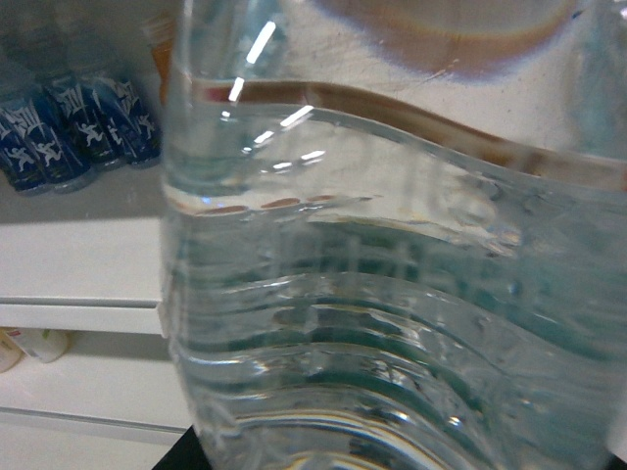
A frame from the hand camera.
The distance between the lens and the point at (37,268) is 45.4cm.
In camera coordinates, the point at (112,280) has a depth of 40.8cm.
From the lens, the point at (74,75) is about 53.9cm away.
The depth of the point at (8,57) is 50.6cm.
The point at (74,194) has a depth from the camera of 58.8cm.
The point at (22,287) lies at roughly 42.9cm from the camera.
